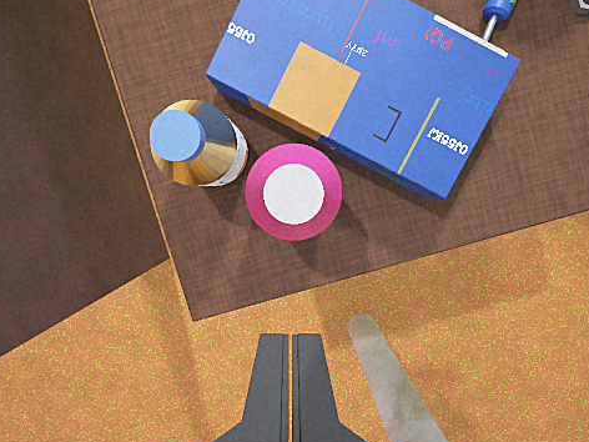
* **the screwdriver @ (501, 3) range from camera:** 12.9 inches
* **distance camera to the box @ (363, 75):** 12.0 inches
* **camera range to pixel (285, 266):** 14.5 inches
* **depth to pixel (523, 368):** 49.6 inches
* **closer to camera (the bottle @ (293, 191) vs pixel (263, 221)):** The bottle @ (293, 191)
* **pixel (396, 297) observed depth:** 48.7 inches
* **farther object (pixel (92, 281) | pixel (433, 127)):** Pixel (92, 281)
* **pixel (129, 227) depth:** 39.4 inches
